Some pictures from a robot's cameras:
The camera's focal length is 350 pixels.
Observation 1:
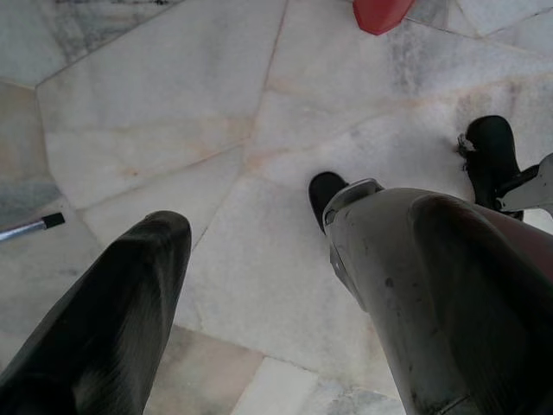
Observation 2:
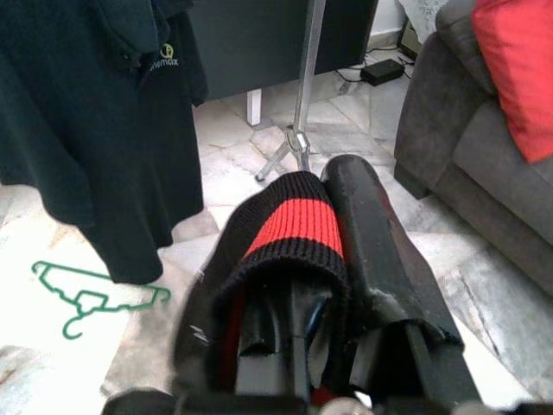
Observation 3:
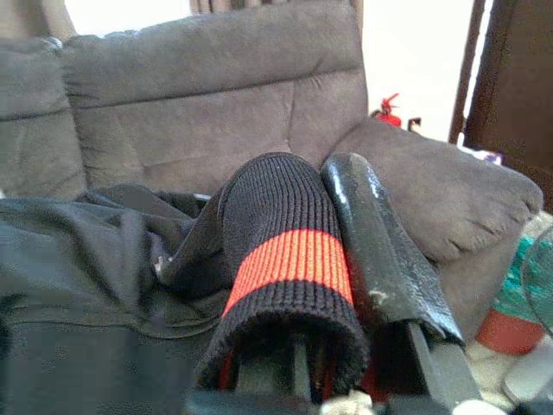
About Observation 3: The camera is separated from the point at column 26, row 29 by 106.9 cm.
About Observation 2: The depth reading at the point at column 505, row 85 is 68.7 cm.
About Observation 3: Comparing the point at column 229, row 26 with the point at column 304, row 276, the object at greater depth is the point at column 229, row 26.
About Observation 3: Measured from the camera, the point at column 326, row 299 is 7.4 cm away.
